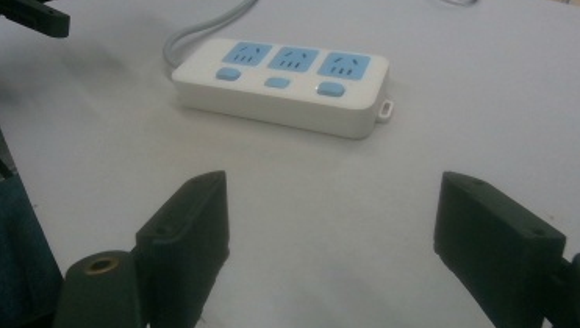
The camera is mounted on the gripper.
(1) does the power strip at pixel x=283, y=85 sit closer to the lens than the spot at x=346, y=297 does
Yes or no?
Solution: No
